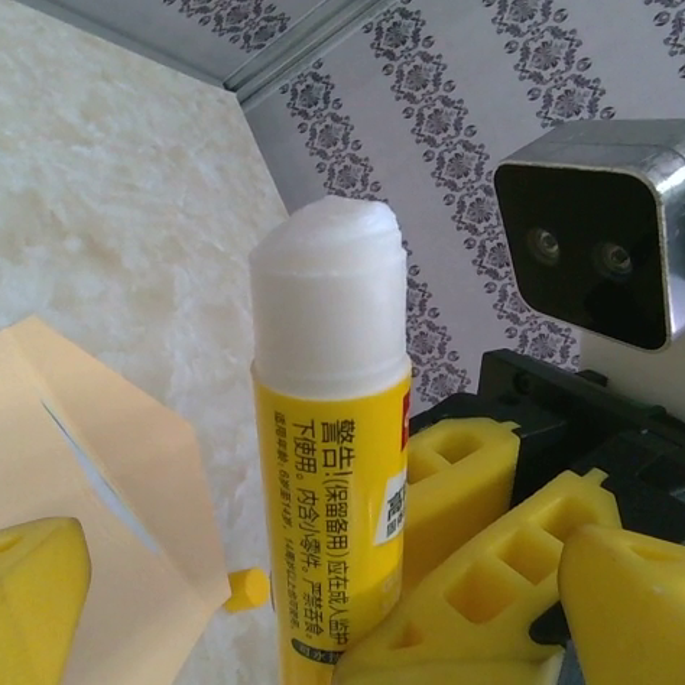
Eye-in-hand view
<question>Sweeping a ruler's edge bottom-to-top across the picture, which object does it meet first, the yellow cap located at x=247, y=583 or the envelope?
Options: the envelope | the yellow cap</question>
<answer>the yellow cap</answer>
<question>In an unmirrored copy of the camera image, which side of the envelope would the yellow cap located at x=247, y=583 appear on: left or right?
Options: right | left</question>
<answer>right</answer>
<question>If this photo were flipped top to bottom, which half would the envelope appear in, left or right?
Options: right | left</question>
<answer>left</answer>
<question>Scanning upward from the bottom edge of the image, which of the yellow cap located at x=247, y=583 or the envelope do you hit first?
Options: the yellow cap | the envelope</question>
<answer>the yellow cap</answer>
